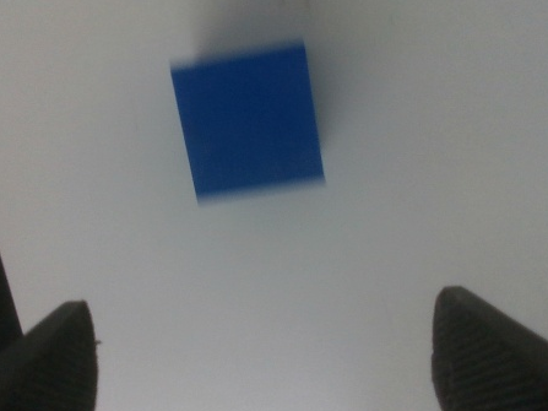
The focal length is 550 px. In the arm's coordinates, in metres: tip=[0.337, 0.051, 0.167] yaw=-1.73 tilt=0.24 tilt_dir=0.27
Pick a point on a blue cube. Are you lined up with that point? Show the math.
Blue cube: pixel (243, 93)
Going straight down, the gripper lands at: (292, 207)
Gap right in the image ≈ -0.014 m
Gap up in the image ≈ 0.052 m
Image right, in the arm's axes = (cos(yaw), sin(yaw)) = (cos(-1.73), sin(-1.73)) = (-0.159, -0.987)
Image up, in the arm's axes = (-sin(yaw), cos(yaw)) = (0.987, -0.159)
Move = gap right * image right + gap up * image up = -0.014 * (-0.159, -0.987) + 0.052 * (0.987, -0.159) = (0.054, 0.006) m
New position = tip + move = (0.337, 0.051) + (0.054, 0.006) = (0.391, 0.057) m
Length of the move = sqrt(0.054^2 + 0.006^2) = 0.054 m
Lined up (within 0.02 m)? 0.054 >= 0.02, so no
